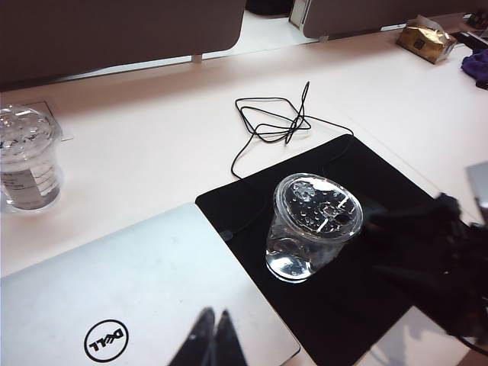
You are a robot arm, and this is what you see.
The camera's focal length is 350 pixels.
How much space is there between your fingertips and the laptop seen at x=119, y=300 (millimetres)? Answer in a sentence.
From the fingertips, the distance to the laptop seen at x=119, y=300 comes to 312 millimetres.

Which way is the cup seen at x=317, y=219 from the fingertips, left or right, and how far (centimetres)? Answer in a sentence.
With respect to the gripper tips, the lateral displacement of the cup seen at x=317, y=219 is 7.6 centimetres right.

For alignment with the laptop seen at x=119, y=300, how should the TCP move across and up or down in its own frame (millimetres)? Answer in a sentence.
To center the laptop seen at x=119, y=300 on the tool axis, the gripper moves 131 millimetres left and 206 millimetres down.

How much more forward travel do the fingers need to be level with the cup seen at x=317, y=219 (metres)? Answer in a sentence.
Looking down the gripper's axis, the fingertips are behind the cup seen at x=317, y=219 by 0.231 metres.

